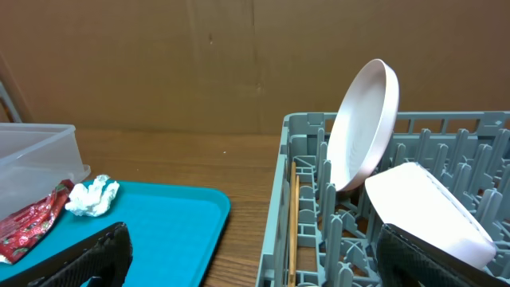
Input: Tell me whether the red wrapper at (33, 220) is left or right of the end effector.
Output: Left.
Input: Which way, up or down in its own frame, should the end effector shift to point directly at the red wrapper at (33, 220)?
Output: Down.
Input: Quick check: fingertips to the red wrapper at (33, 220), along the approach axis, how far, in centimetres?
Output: 20.9 centimetres.
